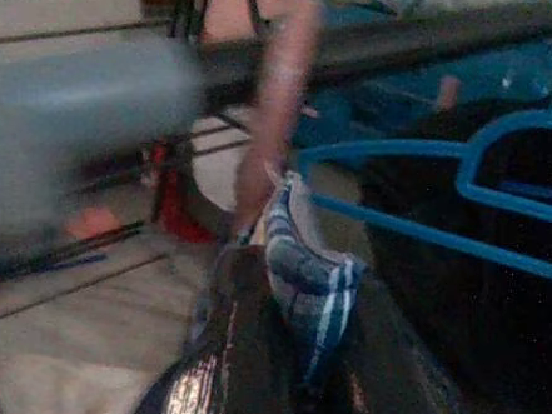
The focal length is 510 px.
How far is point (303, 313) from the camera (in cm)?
6.8
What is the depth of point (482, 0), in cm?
76.9
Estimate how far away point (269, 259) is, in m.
0.074
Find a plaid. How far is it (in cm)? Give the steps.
Pixel: (313, 279)
Opposite edges: (272, 288), (357, 258)
Apparent size = √((357 − 272)² + (288 − 258)²) = 90 px
True size ≈ 1.3 cm
Distance from the camera = focal length × true size ÷ apparent size = 510 × 1.3 ÷ 90 = 7.4 cm
